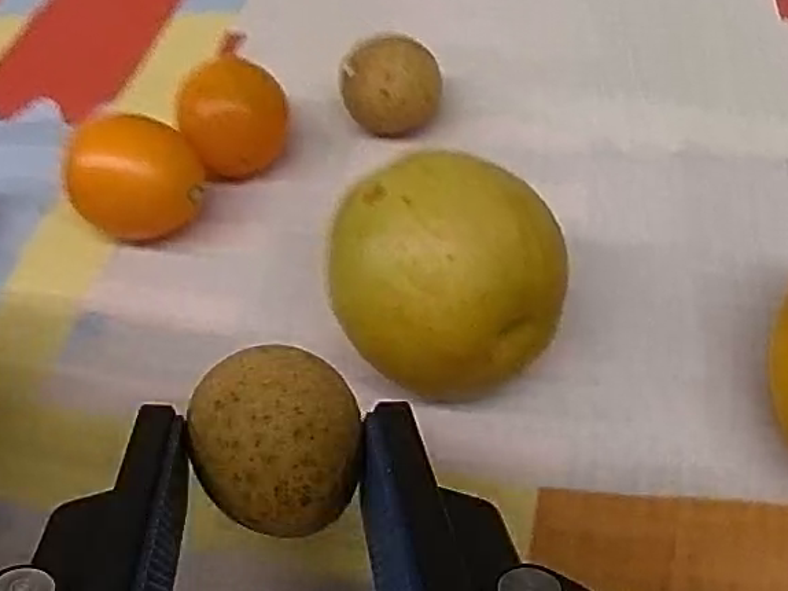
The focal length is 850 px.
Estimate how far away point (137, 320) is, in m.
0.206
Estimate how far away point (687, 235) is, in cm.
19.7
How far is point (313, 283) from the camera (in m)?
0.206
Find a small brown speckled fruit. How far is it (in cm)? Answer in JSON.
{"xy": [275, 455], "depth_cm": 11.0}
